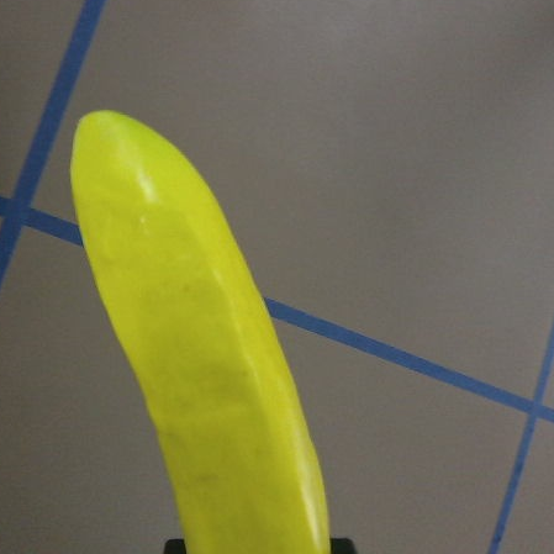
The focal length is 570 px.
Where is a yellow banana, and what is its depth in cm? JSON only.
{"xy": [184, 304], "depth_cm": 15.6}
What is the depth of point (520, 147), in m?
0.428
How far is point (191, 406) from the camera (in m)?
0.158
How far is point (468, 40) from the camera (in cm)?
40.5
